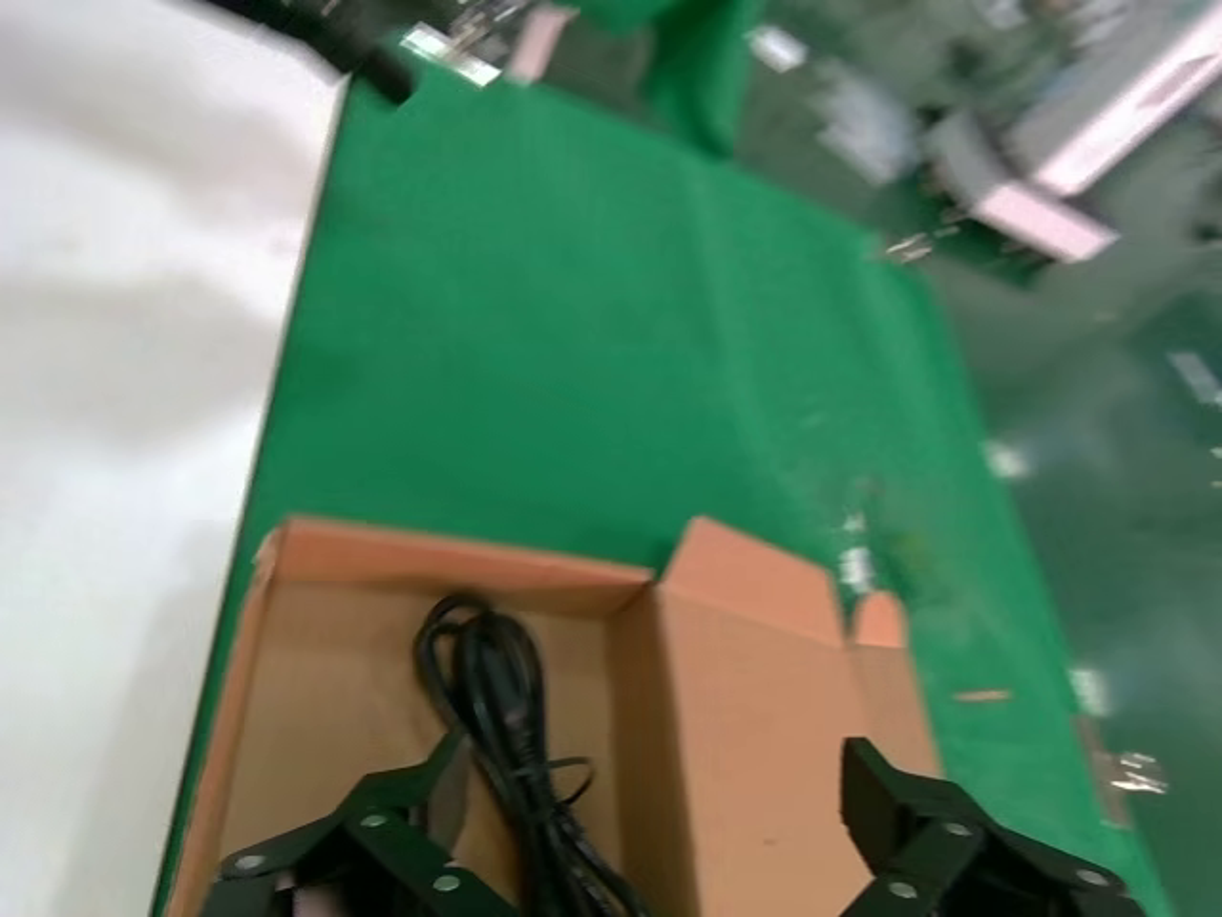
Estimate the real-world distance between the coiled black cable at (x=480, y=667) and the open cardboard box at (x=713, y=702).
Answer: 11.3 cm
